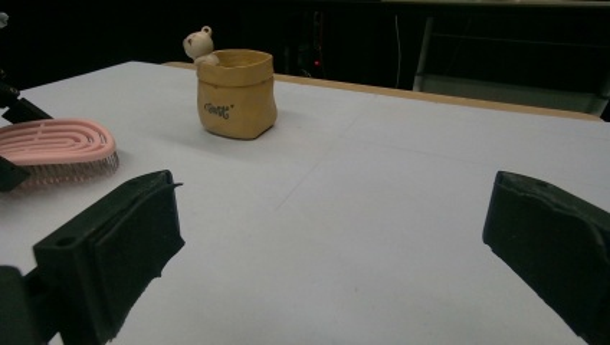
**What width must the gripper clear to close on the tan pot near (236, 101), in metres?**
0.076 m.

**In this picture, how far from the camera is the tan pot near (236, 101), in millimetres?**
303 mm.

